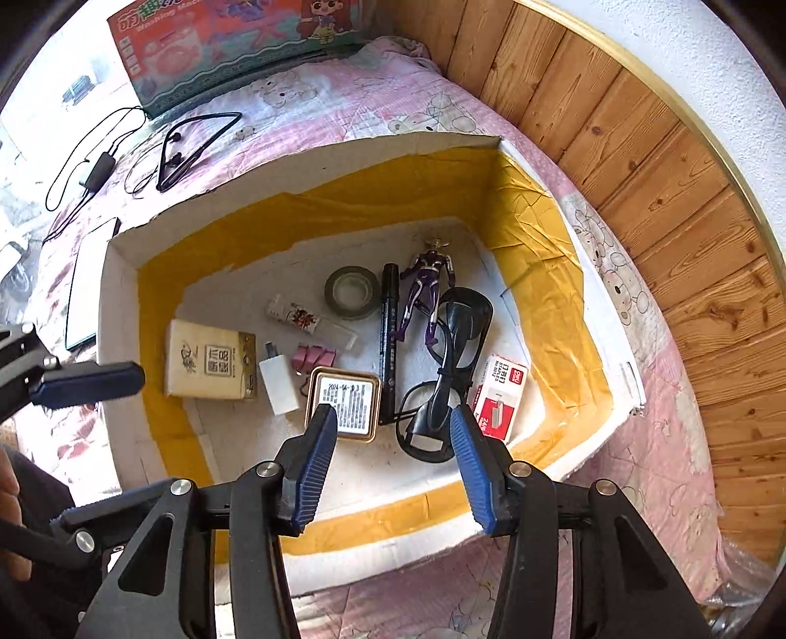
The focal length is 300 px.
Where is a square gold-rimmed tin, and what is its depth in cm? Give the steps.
Position in the image: (344, 401)
Edge pixels: (307, 398), (379, 409)
Apparent size = √((379 − 307)² + (409 − 398)²) = 73 px
Physical size ≈ 4.2 cm
Distance = focal length × physical size ÷ apparent size = 300 × 4.2 ÷ 73 = 17.3 cm
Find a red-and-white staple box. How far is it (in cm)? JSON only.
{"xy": [498, 393], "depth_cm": 22.9}
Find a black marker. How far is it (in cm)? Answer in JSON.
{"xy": [388, 334], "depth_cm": 24.0}
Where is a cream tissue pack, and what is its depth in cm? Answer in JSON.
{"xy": [211, 366], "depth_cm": 17.9}
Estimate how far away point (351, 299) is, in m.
0.246
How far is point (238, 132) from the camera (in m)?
0.311
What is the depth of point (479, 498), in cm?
7.3
